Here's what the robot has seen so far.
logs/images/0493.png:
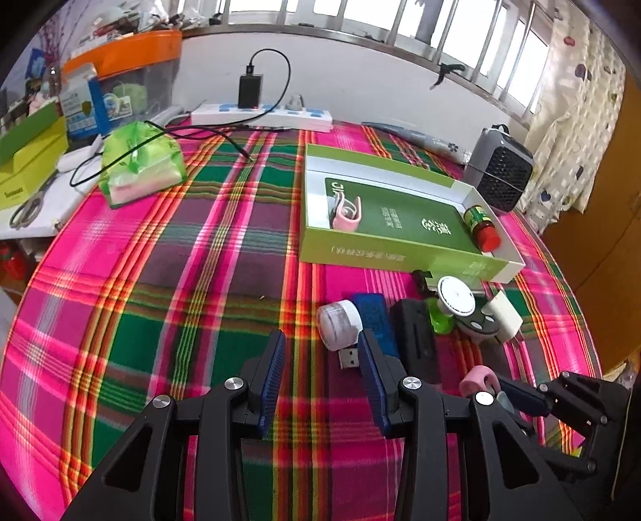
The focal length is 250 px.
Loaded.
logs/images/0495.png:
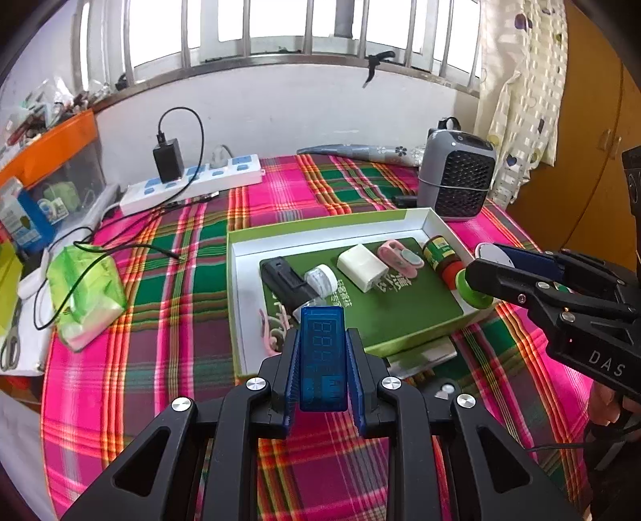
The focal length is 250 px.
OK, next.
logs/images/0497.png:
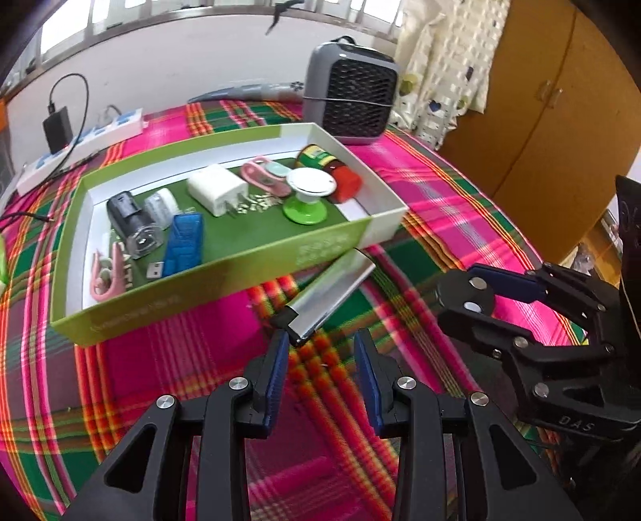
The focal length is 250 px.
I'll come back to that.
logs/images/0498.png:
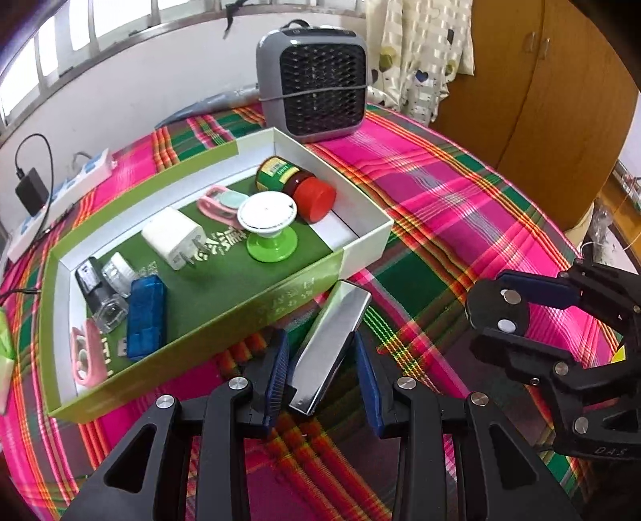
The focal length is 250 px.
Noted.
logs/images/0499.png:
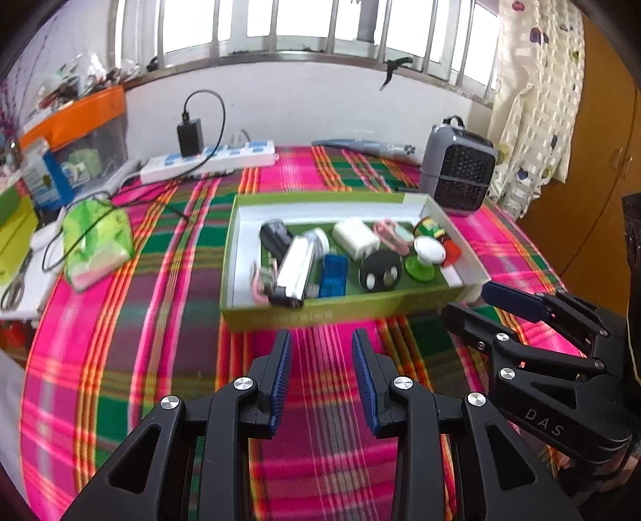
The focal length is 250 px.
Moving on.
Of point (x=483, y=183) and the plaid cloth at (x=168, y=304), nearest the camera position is the plaid cloth at (x=168, y=304).
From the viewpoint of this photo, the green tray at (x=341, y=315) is 0.184 m away.
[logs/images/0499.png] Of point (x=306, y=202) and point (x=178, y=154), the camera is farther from point (x=178, y=154).
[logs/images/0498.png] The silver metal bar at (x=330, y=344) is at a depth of 0.119 m.
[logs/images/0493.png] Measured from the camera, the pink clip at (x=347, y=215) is 0.214 m away.
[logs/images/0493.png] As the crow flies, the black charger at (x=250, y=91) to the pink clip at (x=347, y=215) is 0.318 m.
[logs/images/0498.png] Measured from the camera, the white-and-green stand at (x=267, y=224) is 0.129 m away.
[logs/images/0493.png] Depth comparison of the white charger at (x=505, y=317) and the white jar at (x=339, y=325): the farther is the white charger.
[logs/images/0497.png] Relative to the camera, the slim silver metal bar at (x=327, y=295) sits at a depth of 0.140 m.
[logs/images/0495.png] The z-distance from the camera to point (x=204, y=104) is 0.410 m.
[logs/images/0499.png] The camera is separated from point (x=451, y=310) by 0.131 m.
